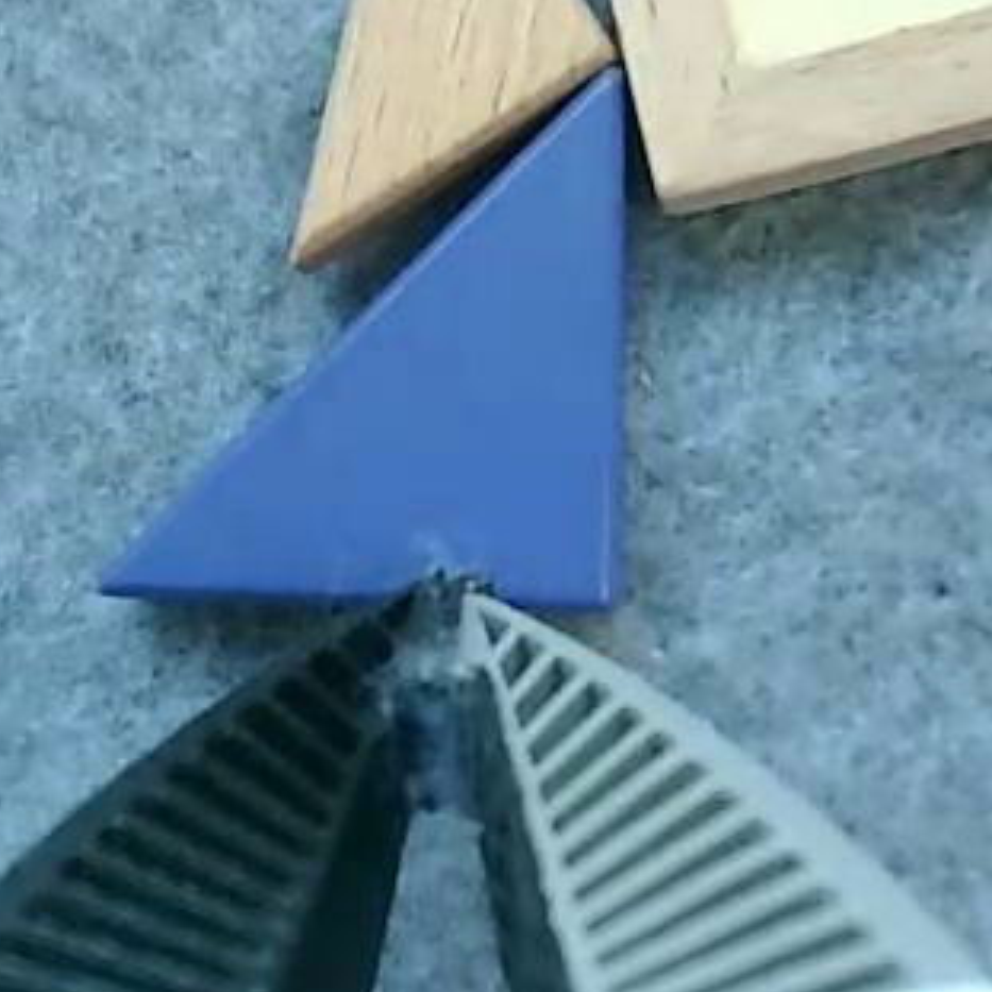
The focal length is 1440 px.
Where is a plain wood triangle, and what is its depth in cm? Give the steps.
Pixel: (451, 17)
Opposite edges: (352, 1), (610, 63)
Size in the image = sqrt((610 - 352)**2 + (63 - 1)**2) = 265 px
Real size ~ 2.3 cm
Depth = focal length * real size / size in the image = 1440 * 2.3 / 265 = 12.5 cm
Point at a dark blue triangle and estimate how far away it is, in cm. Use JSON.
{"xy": [451, 422], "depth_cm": 12.2}
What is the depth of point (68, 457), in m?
0.137
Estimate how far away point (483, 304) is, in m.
0.122
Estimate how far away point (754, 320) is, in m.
0.128
